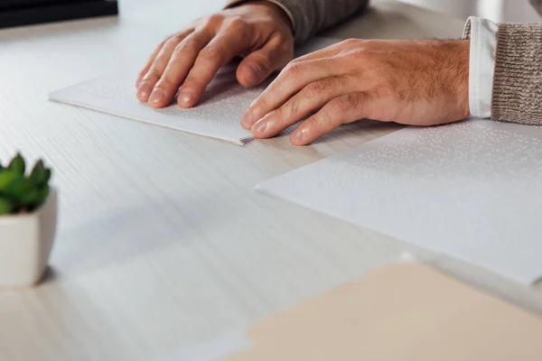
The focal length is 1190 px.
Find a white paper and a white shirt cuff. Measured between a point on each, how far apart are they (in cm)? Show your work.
White paper: at (173, 116), depth: about 100.8 cm
White shirt cuff: at (481, 64), depth: about 100.2 cm
Difference across the image: about 26.2 cm
Depth difference = 100.8 - 100.2 = 0.6 cm
Total distance = sqrt(difference across the image^2 + depth difference^2) = sqrt(26.2^2 + 0.6^2) = 26.2 cm
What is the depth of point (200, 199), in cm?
85.1
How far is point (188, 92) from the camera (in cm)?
103.5
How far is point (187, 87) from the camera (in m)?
1.040
